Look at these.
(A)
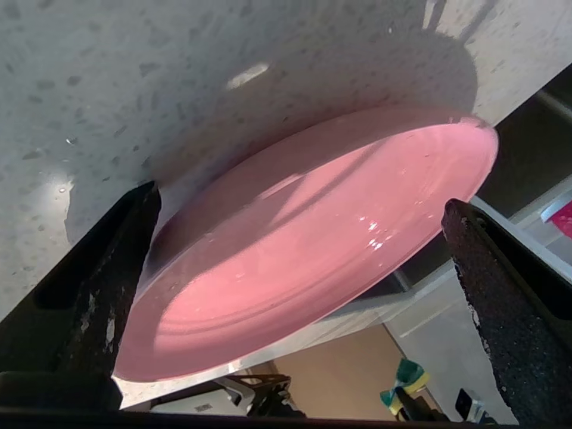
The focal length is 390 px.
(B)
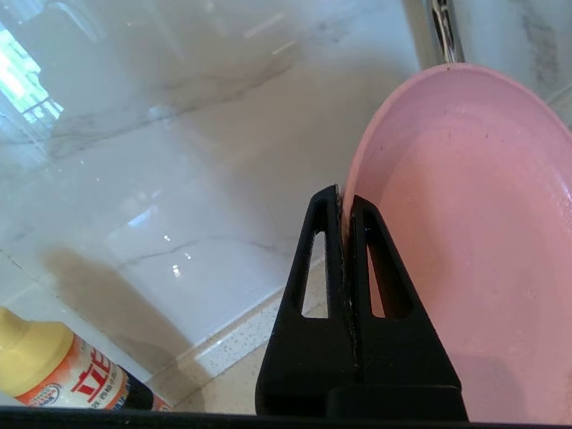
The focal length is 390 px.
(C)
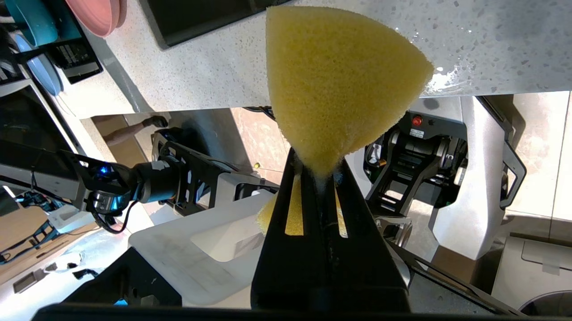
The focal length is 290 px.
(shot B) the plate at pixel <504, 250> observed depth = 7.7 inches
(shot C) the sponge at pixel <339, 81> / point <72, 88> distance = 42.0 inches
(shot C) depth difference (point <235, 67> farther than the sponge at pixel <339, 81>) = 10.7 inches
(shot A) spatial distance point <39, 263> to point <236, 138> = 3.1 inches
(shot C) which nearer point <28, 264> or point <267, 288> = point <267, 288>
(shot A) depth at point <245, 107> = 4.9 inches
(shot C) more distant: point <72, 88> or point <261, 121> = point <261, 121>
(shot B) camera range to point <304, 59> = 14.9 inches
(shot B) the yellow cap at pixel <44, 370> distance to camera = 10.3 inches
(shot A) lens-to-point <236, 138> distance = 5.3 inches
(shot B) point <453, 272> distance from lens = 7.1 inches
